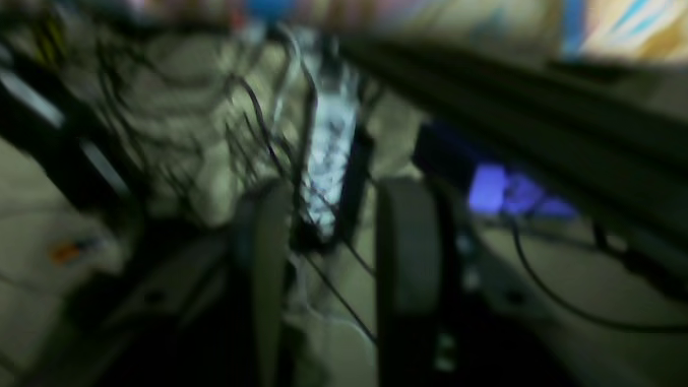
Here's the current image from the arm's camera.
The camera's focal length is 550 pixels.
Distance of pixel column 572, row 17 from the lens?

0.163 m

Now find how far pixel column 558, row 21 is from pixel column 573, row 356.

0.121 m

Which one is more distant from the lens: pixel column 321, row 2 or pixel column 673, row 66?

pixel column 673, row 66

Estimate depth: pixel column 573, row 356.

0.069 m

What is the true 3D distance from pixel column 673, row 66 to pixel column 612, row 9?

0.042 m

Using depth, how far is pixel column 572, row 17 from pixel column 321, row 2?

0.073 m

